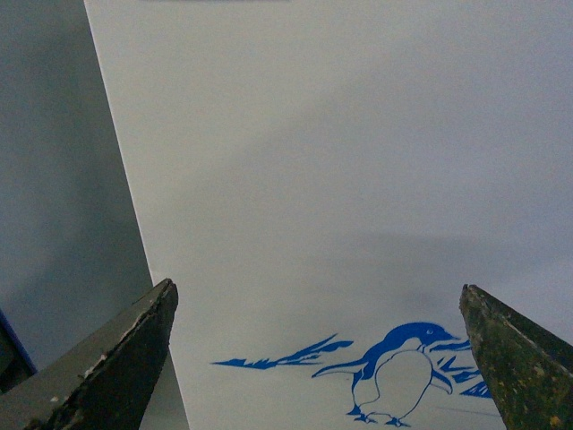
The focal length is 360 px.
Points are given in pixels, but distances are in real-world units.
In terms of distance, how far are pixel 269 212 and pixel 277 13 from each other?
3.89 inches

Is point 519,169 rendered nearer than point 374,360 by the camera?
Yes

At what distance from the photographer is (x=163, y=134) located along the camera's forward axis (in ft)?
0.627

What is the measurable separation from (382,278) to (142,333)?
16.1cm

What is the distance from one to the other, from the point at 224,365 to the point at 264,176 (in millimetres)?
165

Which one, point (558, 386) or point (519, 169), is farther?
point (519, 169)

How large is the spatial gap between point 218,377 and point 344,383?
0.329 ft

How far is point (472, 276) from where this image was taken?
0.202 metres

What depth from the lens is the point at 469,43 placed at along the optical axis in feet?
0.497

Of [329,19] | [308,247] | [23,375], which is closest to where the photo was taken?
[329,19]

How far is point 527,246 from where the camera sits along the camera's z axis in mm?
190

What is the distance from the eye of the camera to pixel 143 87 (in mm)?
180

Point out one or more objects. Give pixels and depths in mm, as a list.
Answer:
- blue penguin [398, 371]: 248 mm

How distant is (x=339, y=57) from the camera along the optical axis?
16.0 centimetres

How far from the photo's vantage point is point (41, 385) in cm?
6.2

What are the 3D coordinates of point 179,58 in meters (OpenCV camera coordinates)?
(-0.051, -0.077, 0.170)

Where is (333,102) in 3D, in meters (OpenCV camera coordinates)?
(0.023, -0.056, 0.170)

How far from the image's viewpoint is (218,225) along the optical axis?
8.39 inches
